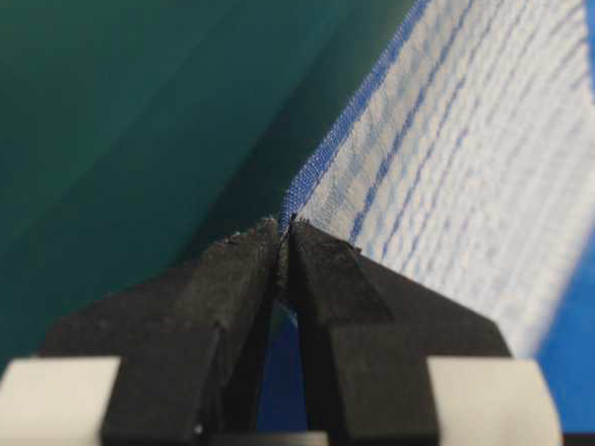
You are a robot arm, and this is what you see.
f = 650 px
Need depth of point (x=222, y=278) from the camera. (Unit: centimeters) I'd estimate 11.4 centimeters.
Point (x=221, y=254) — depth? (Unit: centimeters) Roughly 13.0 centimeters.
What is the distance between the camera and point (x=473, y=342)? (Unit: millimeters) Maybe 89 millimeters.
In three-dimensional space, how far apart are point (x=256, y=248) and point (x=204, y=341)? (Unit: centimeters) ~4.5 centimeters
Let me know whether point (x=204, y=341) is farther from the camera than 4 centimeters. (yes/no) yes
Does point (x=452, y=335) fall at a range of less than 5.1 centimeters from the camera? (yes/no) no
